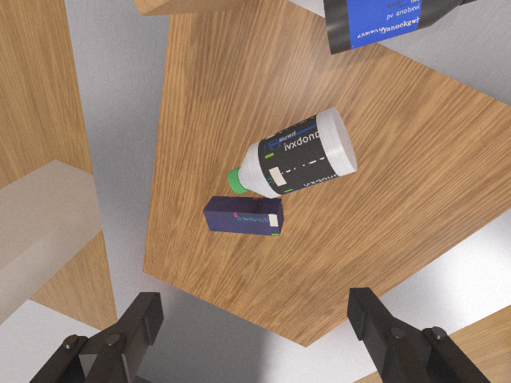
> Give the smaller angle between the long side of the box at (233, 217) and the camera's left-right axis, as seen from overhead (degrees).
9
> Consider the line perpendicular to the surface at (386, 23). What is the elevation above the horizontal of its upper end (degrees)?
62
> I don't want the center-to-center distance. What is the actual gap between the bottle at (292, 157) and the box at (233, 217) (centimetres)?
3.1
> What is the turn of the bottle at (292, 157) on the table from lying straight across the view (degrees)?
32
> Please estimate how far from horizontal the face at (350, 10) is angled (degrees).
10
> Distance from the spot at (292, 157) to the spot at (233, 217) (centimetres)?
13.6
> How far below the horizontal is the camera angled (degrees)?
51
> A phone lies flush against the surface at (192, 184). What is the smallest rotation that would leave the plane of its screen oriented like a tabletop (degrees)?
0
